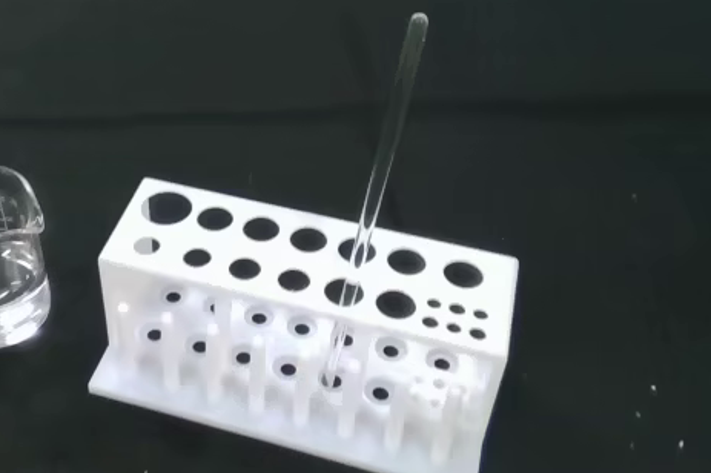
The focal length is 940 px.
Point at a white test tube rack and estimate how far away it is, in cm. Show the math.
Pixel: (223, 291)
Endpoints: (101, 285), (500, 380)
Size in pixels = √((500 - 101)² + (380 - 285)²) = 410 px
Actual size ≈ 22.6 cm
Distance = focal length · actual size / size in pixels = 940 · 22.6 / 410 = 51.8 cm
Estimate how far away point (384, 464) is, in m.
0.53
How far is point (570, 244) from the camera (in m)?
0.66
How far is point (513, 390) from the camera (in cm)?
56.8
